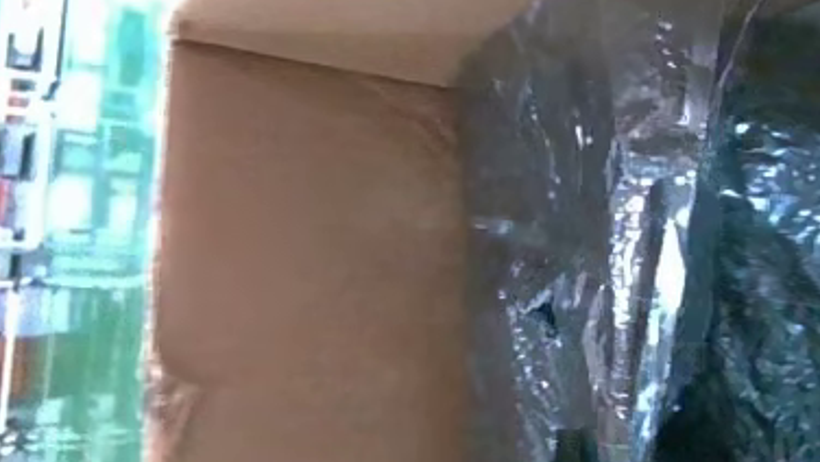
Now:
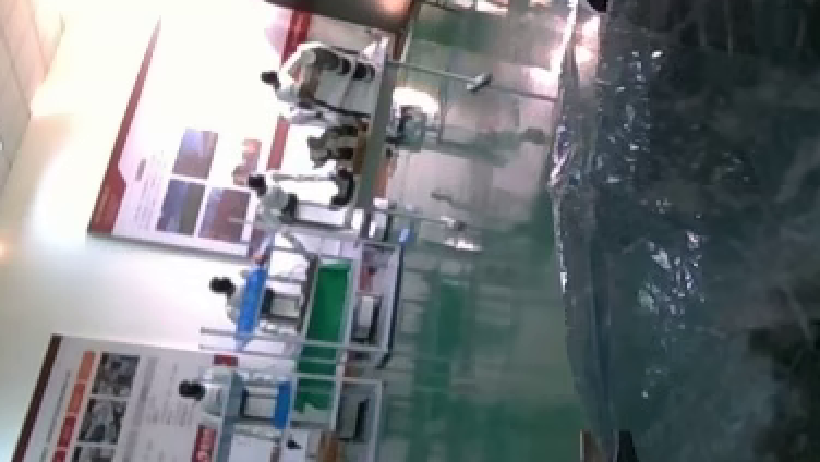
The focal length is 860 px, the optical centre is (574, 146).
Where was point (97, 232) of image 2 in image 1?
out of view
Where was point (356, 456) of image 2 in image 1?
[22, 193]
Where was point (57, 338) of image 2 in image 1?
out of view
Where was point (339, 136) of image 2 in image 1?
out of view
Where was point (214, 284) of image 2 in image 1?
out of view
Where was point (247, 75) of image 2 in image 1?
out of view
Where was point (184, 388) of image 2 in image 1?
out of view
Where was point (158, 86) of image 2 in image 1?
out of view
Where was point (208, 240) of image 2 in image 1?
out of view
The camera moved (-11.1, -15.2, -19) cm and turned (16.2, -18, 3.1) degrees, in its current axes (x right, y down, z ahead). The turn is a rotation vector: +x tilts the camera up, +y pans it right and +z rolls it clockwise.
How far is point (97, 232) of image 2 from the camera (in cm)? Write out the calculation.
In image 1: out of view, so can't triangulate
Depth ≈ 739.3 cm
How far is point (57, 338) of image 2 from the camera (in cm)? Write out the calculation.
In image 1: out of view, so can't triangulate
Depth ≈ 697.3 cm
